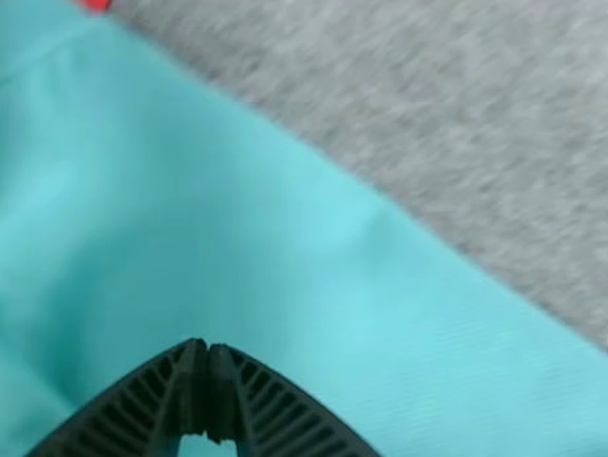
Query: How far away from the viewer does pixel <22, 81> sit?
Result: About 21 centimeters from the camera.
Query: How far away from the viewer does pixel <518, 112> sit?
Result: About 23 centimeters from the camera.
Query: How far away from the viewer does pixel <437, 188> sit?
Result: About 21 centimeters from the camera.
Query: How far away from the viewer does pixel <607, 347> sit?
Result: About 19 centimeters from the camera.
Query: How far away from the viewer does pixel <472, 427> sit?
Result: About 17 centimeters from the camera.
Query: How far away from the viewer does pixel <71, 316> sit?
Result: About 17 centimeters from the camera.
